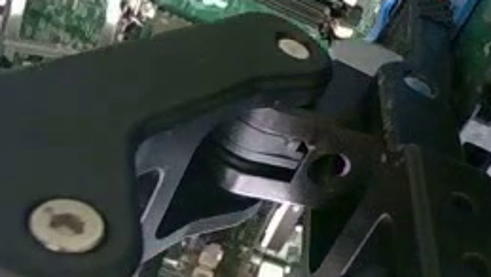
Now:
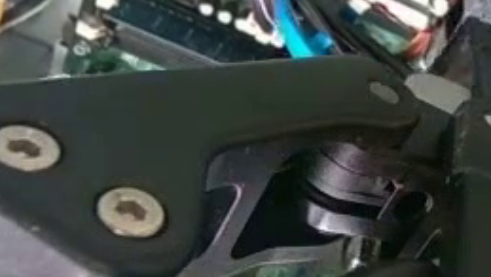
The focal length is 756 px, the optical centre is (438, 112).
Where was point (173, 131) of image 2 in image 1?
on the gripper
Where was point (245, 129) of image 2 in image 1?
on the gripper
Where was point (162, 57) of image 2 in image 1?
out of view
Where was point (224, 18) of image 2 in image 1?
out of view
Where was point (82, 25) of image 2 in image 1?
out of view
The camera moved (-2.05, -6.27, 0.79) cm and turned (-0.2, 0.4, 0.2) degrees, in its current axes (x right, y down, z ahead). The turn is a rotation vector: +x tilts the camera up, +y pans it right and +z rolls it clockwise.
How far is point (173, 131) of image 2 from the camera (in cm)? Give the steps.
Same point in image 1: it moves with the camera, so can't triangulate
Depth ≈ 8.3 cm
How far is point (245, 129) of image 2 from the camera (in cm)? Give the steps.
Same point in image 1: it moves with the camera, so can't triangulate
Depth ≈ 9.0 cm
